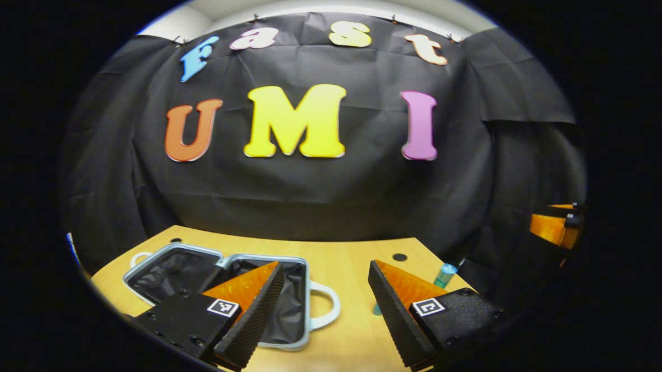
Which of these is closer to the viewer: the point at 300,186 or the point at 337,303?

From the camera's viewpoint, the closer of the point at 300,186 and the point at 337,303 is the point at 337,303.

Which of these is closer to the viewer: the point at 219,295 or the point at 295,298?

From the camera's viewpoint, the closer of the point at 219,295 and the point at 295,298 is the point at 219,295.

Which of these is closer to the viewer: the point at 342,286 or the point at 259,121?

From the camera's viewpoint, the closer of the point at 342,286 and the point at 259,121 is the point at 342,286.

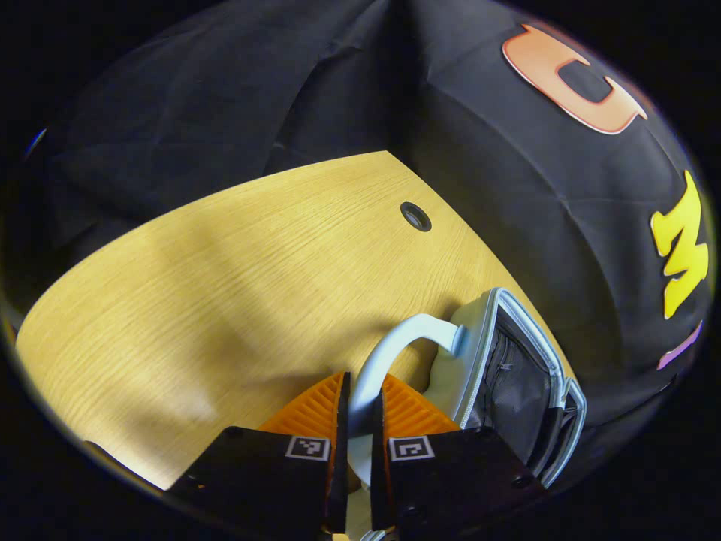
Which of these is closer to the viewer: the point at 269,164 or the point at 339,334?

From the camera's viewpoint, the closer of the point at 269,164 and the point at 339,334 is the point at 339,334.

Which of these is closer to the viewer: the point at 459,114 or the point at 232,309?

From the camera's viewpoint, the closer of the point at 459,114 and the point at 232,309 is the point at 232,309.

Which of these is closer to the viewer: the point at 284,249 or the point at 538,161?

From the camera's viewpoint, the closer of the point at 284,249 and the point at 538,161 is the point at 284,249.

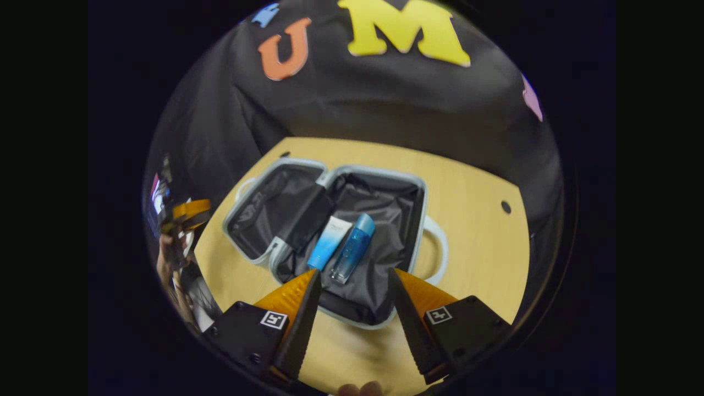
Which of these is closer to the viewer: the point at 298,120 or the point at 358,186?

From the camera's viewpoint, the closer of the point at 298,120 and the point at 358,186 is the point at 358,186.

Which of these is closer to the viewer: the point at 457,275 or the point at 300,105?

From the camera's viewpoint, the closer of the point at 457,275 and the point at 300,105 is the point at 457,275.

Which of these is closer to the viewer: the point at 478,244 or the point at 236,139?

From the camera's viewpoint, the closer of the point at 478,244 and the point at 236,139 is the point at 478,244.

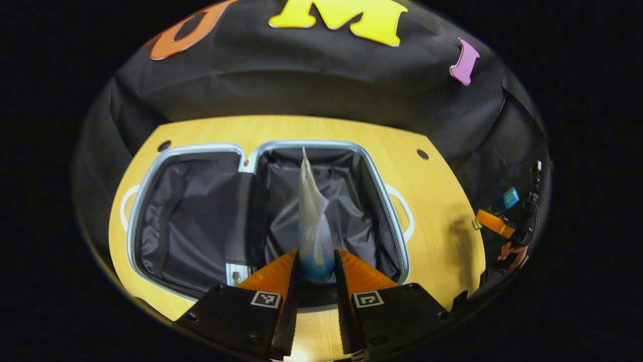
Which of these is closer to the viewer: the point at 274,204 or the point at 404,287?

From the camera's viewpoint, the closer of the point at 274,204 and the point at 404,287 is the point at 404,287.

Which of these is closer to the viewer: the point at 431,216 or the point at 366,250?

From the camera's viewpoint, the closer of the point at 431,216 and the point at 366,250 is the point at 366,250.

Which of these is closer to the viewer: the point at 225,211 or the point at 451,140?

From the camera's viewpoint, the closer of the point at 225,211 and the point at 451,140 is the point at 225,211.

